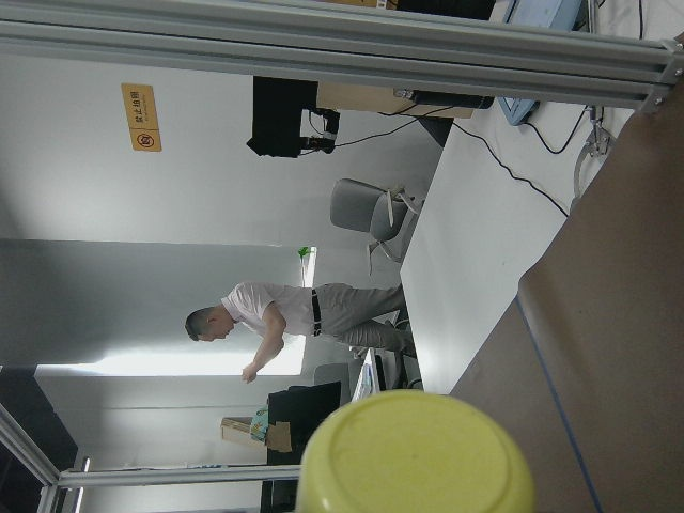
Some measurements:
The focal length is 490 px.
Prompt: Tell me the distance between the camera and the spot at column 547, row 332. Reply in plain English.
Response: The spot at column 547, row 332 sits about 719 mm away.

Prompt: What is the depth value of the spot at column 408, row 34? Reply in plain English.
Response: The depth is 432 mm.

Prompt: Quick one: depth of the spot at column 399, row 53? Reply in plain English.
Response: Maybe 444 mm.

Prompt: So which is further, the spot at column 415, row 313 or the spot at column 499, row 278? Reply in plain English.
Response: The spot at column 415, row 313.

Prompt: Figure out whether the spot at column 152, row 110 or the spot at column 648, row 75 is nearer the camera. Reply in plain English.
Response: The spot at column 648, row 75 is closer to the camera.

